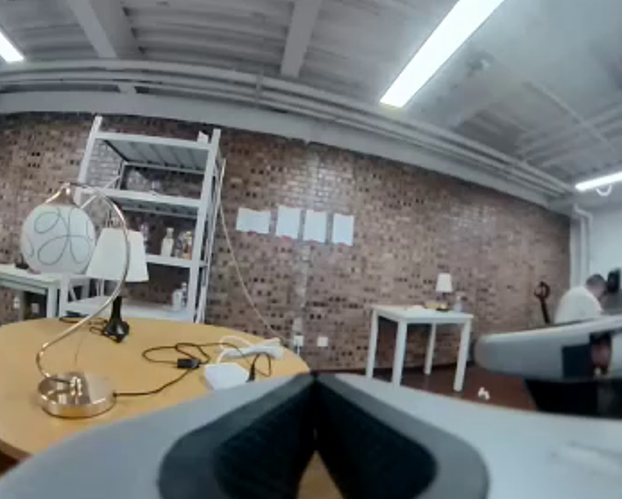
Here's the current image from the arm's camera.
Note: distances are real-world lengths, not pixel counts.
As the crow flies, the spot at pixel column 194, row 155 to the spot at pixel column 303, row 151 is 100.7 centimetres.
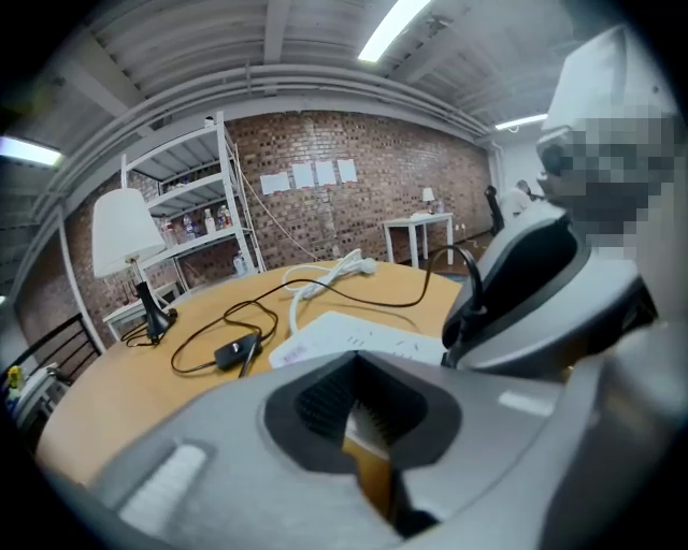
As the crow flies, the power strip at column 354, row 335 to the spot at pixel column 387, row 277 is 20.0 centimetres.
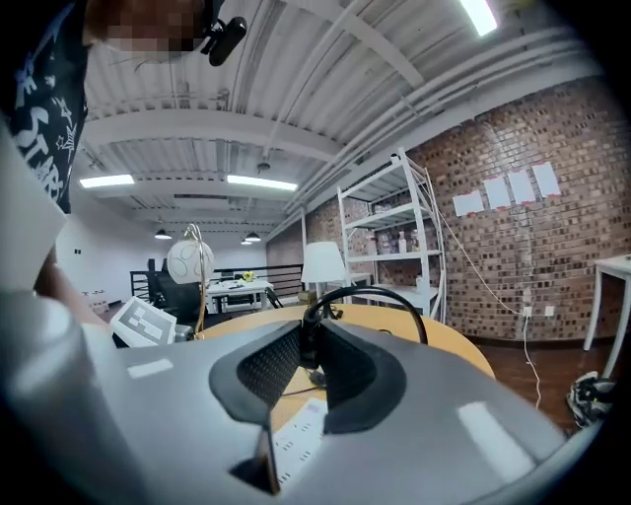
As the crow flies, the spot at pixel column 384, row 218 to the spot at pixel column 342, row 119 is 143.7 centimetres.
